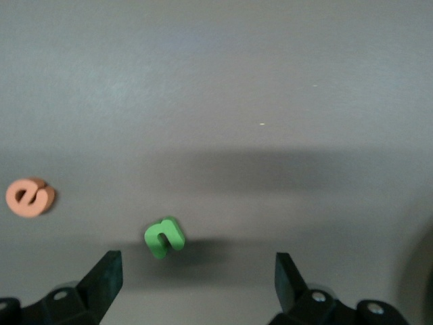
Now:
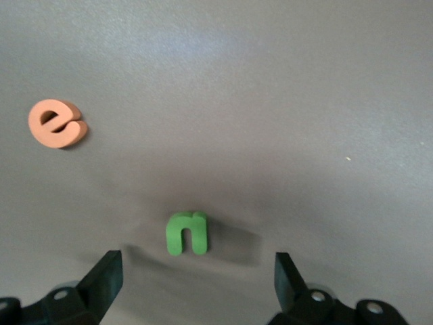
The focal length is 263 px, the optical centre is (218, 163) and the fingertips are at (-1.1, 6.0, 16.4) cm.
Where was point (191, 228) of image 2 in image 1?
[164, 232]
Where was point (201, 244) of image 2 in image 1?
[178, 241]
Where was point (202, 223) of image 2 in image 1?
[171, 224]
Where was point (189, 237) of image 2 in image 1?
[166, 240]
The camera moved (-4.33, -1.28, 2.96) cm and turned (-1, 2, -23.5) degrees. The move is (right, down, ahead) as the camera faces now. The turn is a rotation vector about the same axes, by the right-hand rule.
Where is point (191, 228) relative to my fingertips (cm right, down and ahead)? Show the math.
In image 1: (164, 232)
Lens distortion: small
Corrected for the turn = (164, 232) rotated by (1, -2, 23.5) degrees = (132, 199)
Shift in x = 132 - 191 = -59 px
Pixels from centre = 132 - 218 = -86 px
Depth = (focal length * move right - pixels from centre * move ahead) / shift = (263 * (-4.33) - (-86) * 2.96) / (-59) = (-1138.79 - (-254.56)) / (-59) = -884.23 / (-59) = 15.0 cm
Right of the camera = (x - centre x) * depth / focal length = (191 - 218) * 15.0 / 263 = -1.5 cm
Down from the camera = (y - centre y) * depth / focal length = (228 - 163) * 15.0 / 263 = 3.7 cm
Offset = (right, down, depth) - fingertips = (-1.5, 3.7, 15.0) - (-1.1, 6.0, 16.4) = (-0.4, -2.3, -1.4) cm
Between the fingers? no
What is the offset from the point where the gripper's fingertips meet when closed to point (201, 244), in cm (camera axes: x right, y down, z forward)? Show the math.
In image 1: (178, 241)
Lens distortion: small
Corrected for the turn = (178, 241) rotated by (1, -2, 23.5) degrees = (142, 212)
Shift in x = 142 - 201 = -59 px
Pixels from centre = 142 - 218 = -76 px
Depth = (focal length * move right - pixels from centre * move ahead) / shift = (263 * (-4.33) - (-76) * 2.96) / (-59) = (-1138.79 - (-224.96)) / (-59) = -913.83 / (-59) = 15.5 cm
Right of the camera = (x - centre x) * depth / focal length = (201 - 218) * 15.5 / 263 = -1.0 cm
Down from the camera = (y - centre y) * depth / focal length = (244 - 163) * 15.5 / 263 = 4.8 cm
Offset = (right, down, depth) - fingertips = (-1.0, 4.8, 15.5) - (-1.1, 6.0, 16.4) = (0.1, -1.2, -0.9) cm
Between the fingers? maybe
